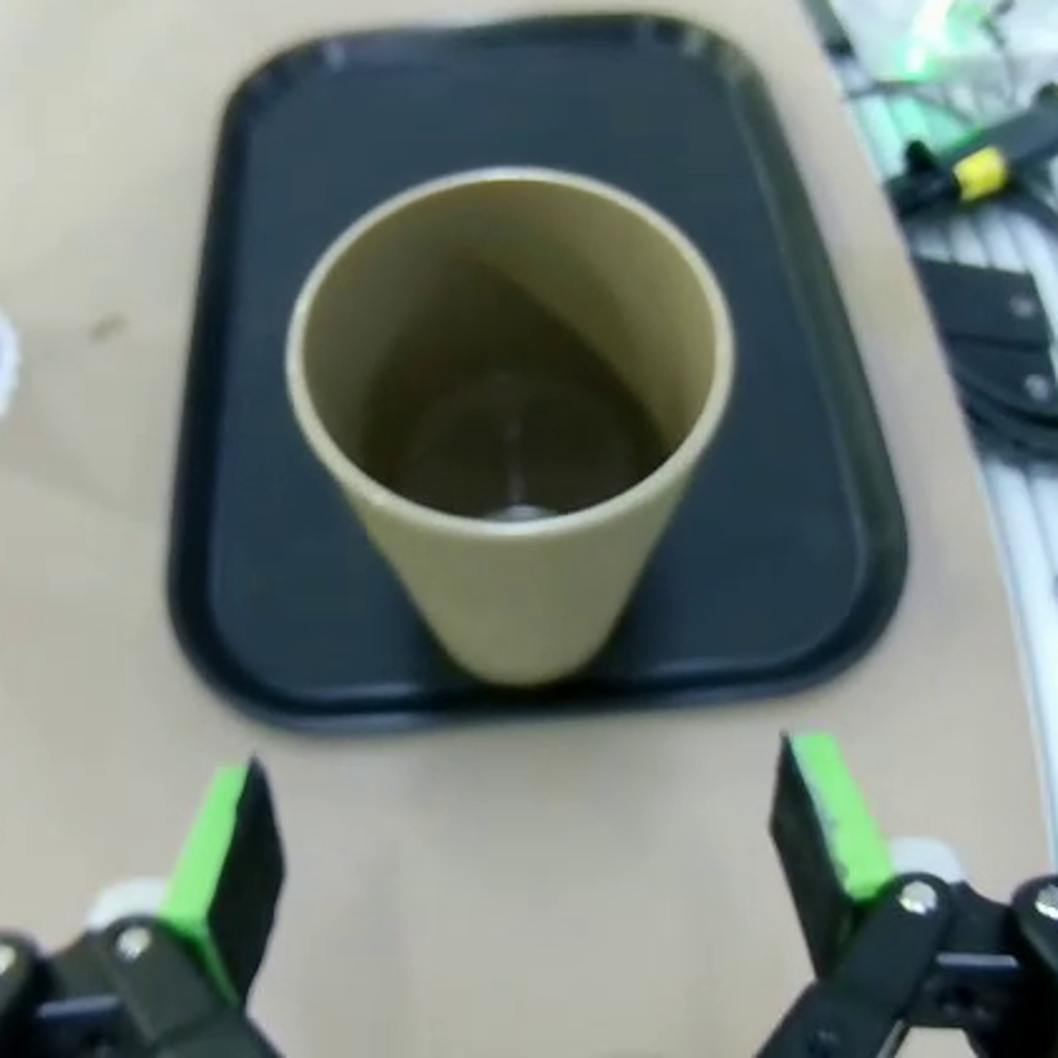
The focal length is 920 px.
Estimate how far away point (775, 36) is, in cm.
43.0
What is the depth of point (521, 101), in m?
0.415
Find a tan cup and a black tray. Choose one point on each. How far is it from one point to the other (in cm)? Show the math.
Tan cup: pixel (513, 428), depth ≈ 28.1 cm
Black tray: pixel (825, 481), depth ≈ 32.2 cm
Difference in the image plane ≈ 12.2 cm
Depth difference = 32.2 - 28.1 = 4.1 cm
Straight-line distance = √(difference in the image plane² + depth difference²) = √(12.2² + 4.1²) = 12.9 cm
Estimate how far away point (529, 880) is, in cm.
27.3
